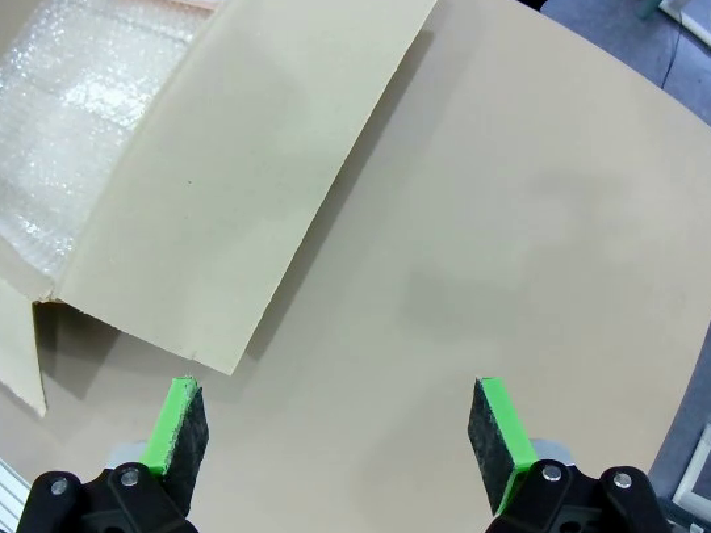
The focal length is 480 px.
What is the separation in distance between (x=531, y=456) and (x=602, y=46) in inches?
64.90

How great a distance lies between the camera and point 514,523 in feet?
0.253

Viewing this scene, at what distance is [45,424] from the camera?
1.094ft

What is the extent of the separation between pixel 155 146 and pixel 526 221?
27.1cm

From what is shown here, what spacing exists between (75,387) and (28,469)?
0.346ft

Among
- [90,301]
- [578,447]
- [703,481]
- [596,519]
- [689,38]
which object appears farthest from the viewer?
[689,38]

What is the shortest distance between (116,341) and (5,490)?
209 mm

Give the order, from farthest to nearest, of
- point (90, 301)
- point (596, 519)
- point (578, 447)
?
point (578, 447) > point (90, 301) > point (596, 519)

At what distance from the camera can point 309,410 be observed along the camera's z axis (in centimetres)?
33.6

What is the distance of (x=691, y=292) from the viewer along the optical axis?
0.348m

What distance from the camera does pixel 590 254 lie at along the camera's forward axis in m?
0.350

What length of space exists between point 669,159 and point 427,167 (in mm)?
232

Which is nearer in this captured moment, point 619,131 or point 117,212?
point 117,212

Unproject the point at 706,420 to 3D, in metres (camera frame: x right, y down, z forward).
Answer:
(1.111, 0.491, 1.163)

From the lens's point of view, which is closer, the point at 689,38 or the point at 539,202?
the point at 539,202

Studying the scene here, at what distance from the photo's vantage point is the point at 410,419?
1.102 ft

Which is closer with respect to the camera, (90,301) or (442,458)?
(90,301)

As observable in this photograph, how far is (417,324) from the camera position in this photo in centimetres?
34.3

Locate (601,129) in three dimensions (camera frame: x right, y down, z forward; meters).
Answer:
(0.212, -0.120, 0.363)

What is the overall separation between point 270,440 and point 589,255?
0.287 metres

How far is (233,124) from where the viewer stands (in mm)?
283

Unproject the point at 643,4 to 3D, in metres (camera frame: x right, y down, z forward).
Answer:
(1.017, -0.942, 1.292)

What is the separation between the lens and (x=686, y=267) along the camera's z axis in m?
0.350
